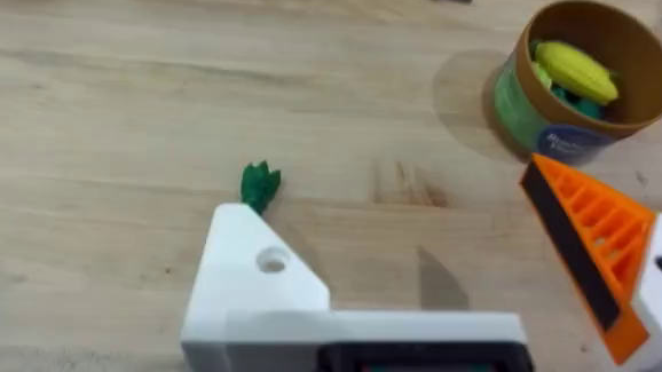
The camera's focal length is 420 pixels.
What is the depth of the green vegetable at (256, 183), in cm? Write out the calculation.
Real size ≈ 3.7 cm
Edges: (243, 174), (274, 196)
Size in the image = √((274 − 243)² + (196 − 174)²) = 38 px
Distance = focal length × real size ÷ size in the image = 420 × 3.7 ÷ 38 = 40.9 cm
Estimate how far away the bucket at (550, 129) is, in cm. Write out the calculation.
Real size ≈ 14.7 cm
Edges: (538, 13), (612, 142)
Size in the image = √((612 − 538)² + (142 − 13)²) = 149 px
Distance = focal length × real size ÷ size in the image = 420 × 14.7 ÷ 149 = 41.4 cm
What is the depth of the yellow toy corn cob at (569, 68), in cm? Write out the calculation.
Real size ≈ 9.4 cm
Edges: (536, 48), (618, 97)
Size in the image = √((618 − 536)² + (97 − 48)²) = 96 px
Distance = focal length × real size ÷ size in the image = 420 × 9.4 ÷ 96 = 41.1 cm
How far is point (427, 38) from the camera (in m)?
0.536
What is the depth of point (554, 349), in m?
0.359
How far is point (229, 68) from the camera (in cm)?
48.0
